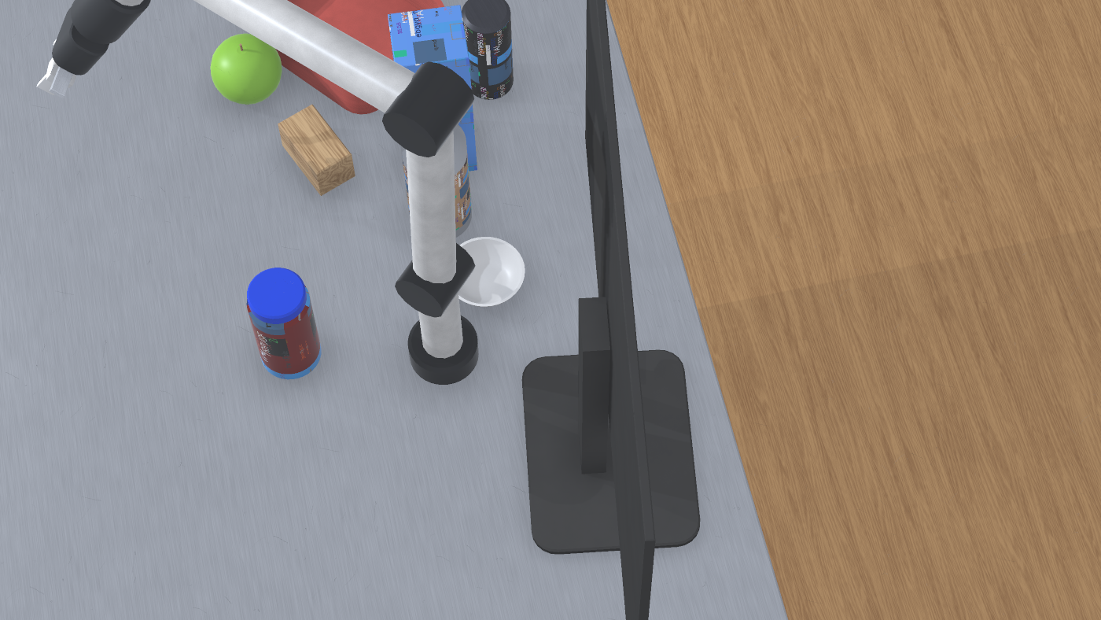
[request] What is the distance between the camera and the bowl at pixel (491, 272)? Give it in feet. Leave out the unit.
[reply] 7.5
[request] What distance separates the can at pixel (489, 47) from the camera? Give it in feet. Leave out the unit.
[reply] 7.6
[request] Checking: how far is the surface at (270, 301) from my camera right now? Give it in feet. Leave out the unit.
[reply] 7.0
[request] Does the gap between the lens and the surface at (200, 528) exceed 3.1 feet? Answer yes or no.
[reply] Yes
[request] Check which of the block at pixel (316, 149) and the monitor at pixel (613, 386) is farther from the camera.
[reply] block
